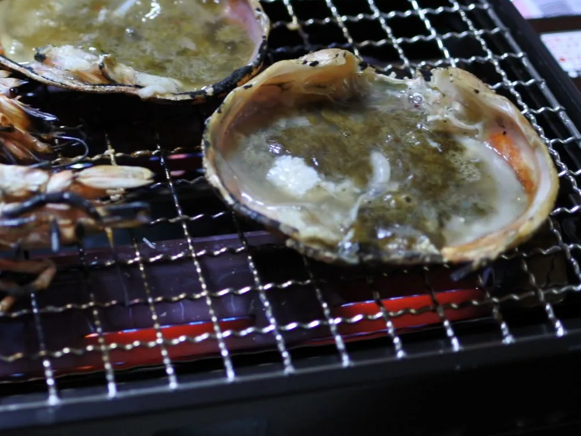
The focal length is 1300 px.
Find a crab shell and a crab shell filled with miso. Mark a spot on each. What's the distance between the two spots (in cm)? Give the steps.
Crab shell: pixel (359, 74), depth: about 41.3 cm
Crab shell filled with miso: pixel (379, 163), depth: about 39.3 cm
Difference in the image plane: about 2.8 cm
Depth difference = 41.3 - 39.3 = 2.0 cm
Straight-line distance = sqrt(difference in the image plane^2 + depth difference^2) = sqrt(2.8^2 + 2.0^2) = 3.4 cm
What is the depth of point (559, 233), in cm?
38.1
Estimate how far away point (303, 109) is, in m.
0.41
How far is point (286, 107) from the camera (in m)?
0.41
